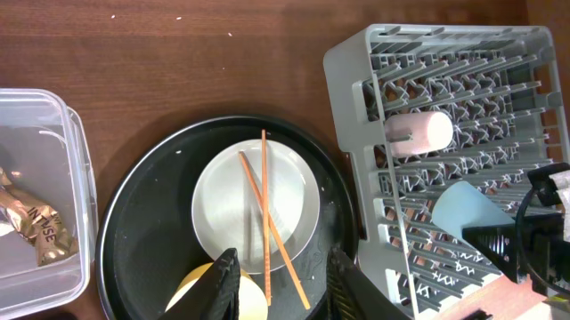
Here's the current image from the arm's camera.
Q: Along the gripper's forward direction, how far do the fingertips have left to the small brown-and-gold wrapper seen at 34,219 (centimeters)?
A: 17 cm in the pointing direction.
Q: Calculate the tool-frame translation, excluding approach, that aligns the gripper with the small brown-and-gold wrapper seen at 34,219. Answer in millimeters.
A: Go 263 mm left and 114 mm down.
